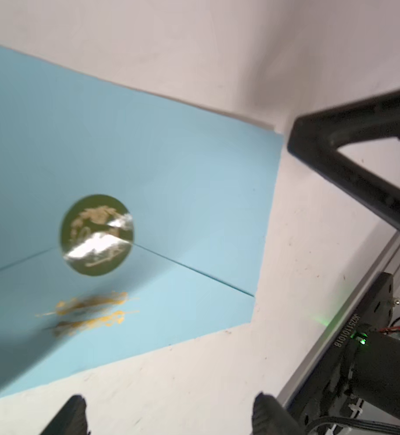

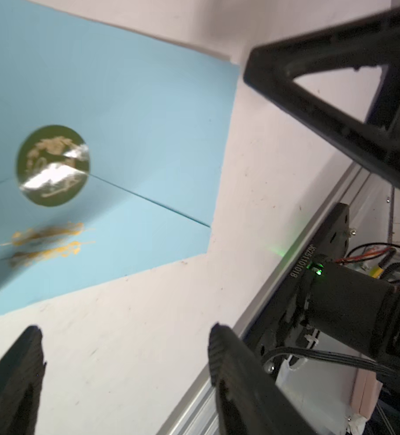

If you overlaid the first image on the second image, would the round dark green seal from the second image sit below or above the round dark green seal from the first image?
Above.
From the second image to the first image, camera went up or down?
Up.
